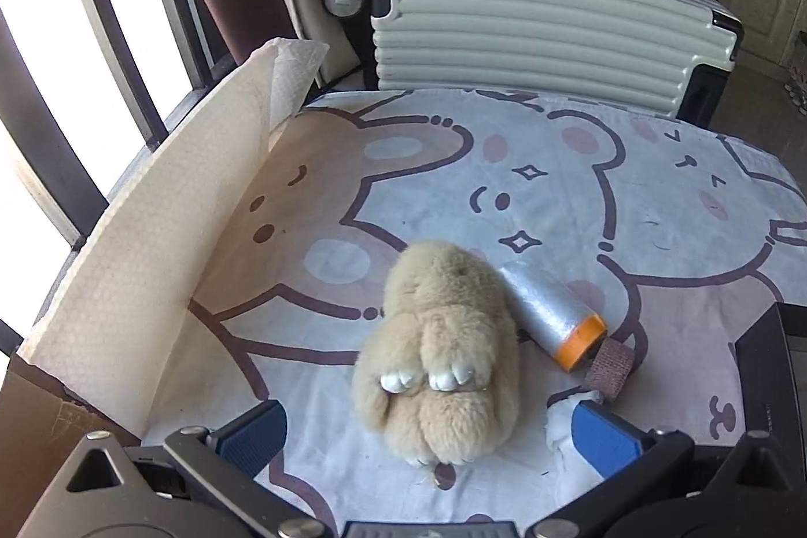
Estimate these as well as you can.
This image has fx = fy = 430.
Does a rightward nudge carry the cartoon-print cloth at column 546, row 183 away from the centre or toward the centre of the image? away from the centre
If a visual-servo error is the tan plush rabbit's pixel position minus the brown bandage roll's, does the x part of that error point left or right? left
